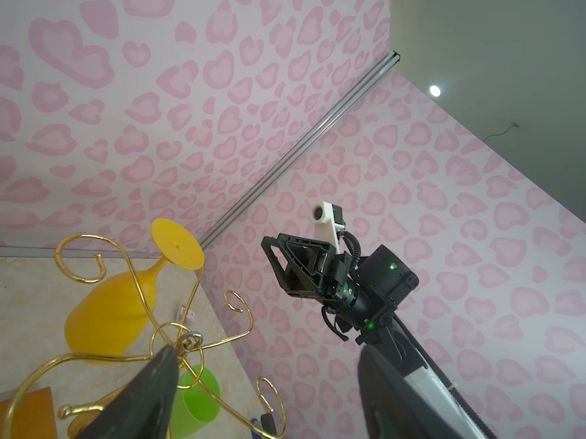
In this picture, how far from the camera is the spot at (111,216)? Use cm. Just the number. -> 54.9
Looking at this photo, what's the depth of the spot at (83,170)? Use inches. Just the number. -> 16.8
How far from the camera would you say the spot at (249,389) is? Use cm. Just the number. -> 72.6
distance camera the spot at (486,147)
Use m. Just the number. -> 0.741
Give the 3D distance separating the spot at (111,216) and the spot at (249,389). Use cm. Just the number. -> 59.7
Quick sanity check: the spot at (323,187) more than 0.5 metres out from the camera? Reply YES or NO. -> YES
